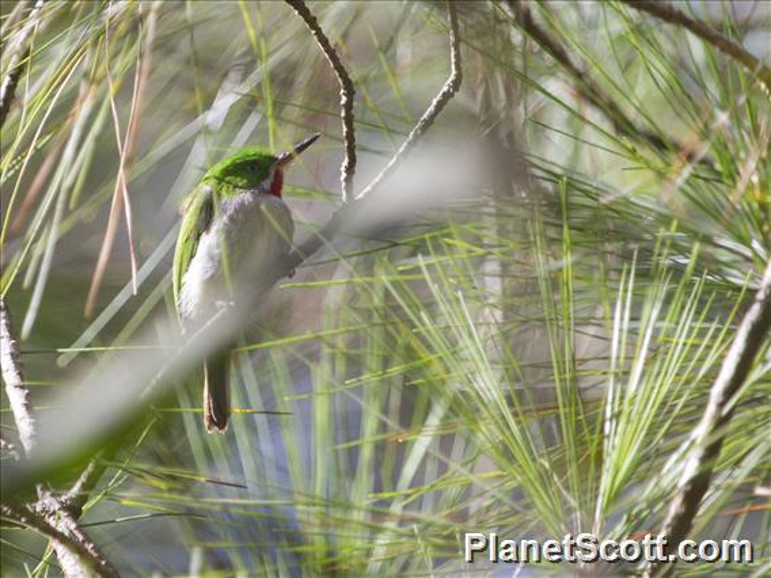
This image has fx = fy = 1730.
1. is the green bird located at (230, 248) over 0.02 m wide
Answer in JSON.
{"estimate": true}
